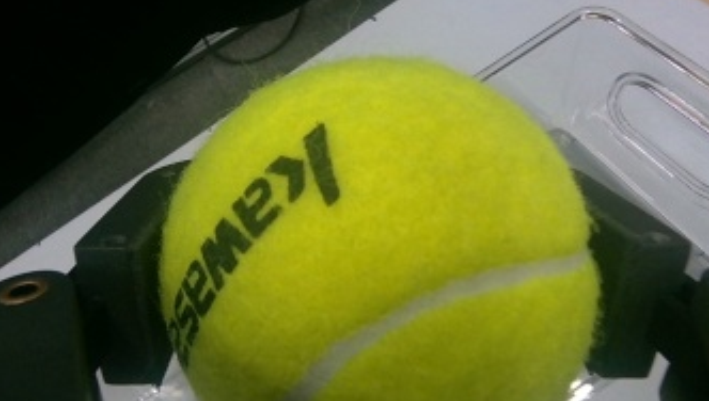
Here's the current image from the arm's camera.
Say whether the ball @ (376, 254) is located less than 10 centimeters from the camera that shot this.
Answer:
Yes.
Say whether point (62, 259) is located less than 40 centimeters from the camera that shot this.
Answer:
Yes.
Say whether the tray @ (663, 126) is located less than 9 centimeters from the camera that shot this.
Answer:
No.
Say whether point (71, 306) is located less than 3 centimeters from the camera that shot this.
Answer:
No.
Say whether point (9, 229) is located less than 200 centimeters from the camera that shot this.
Answer:
Yes.
Say whether point (182, 75) is located less than 90 centimeters from the camera that shot this.
Answer:
No.
Straight-line distance, the ball @ (376, 254) to the tray @ (663, 126) in cm?
Answer:
22.0
